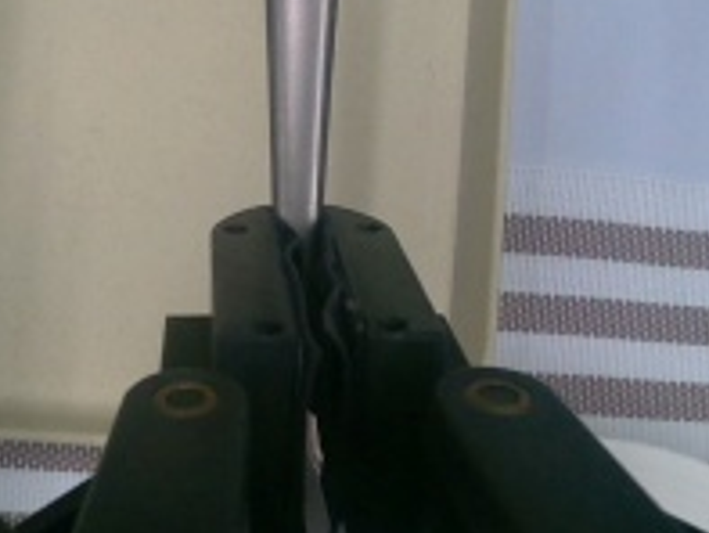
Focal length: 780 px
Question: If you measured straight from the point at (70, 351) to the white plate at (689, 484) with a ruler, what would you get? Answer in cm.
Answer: Just about 16.0 cm.

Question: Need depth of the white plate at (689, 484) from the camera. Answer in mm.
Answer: About 212 mm.

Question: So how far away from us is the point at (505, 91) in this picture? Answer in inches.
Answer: It's roughly 8.7 in from the lens.

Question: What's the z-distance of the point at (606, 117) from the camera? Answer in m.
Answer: Somewhere near 0.247 m.

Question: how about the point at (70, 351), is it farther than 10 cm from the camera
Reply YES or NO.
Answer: YES

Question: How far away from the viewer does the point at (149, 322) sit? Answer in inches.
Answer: Approximately 8.0 in.

